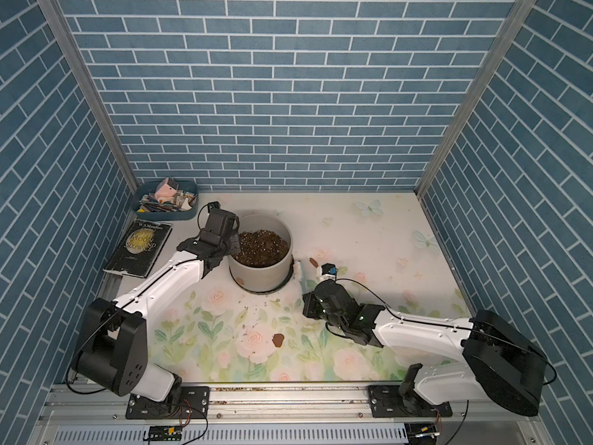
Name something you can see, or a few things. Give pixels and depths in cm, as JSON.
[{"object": "teal tray with clutter", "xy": [166, 199], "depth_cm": 113.3}, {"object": "black book gold cover", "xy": [135, 255], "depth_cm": 101.2}]
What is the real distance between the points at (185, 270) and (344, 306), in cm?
35.6
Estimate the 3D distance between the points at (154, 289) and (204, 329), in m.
0.427
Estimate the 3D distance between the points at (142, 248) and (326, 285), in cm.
67.1
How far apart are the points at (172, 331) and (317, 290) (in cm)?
46.4
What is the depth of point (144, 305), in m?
0.465
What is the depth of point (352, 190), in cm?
128.2
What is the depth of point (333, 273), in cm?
78.5
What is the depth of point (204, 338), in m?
0.860
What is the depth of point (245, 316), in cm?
89.8
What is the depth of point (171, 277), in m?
0.536
